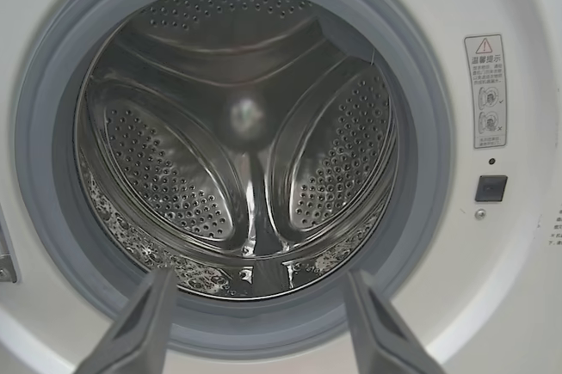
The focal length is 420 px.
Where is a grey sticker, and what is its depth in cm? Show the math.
Position in the image: (484, 45)
Endpoints: (482, 35), (493, 146)
Size in the image = sqrt((493 - 482)^2 + (146 - 35)^2) = 112 px
True size ≈ 8.2 cm
Depth = focal length * true size / size in the image = 420 * 8.2 / 112 = 30.7 cm
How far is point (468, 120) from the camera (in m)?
0.319
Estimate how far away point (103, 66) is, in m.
0.329
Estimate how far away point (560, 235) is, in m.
0.333
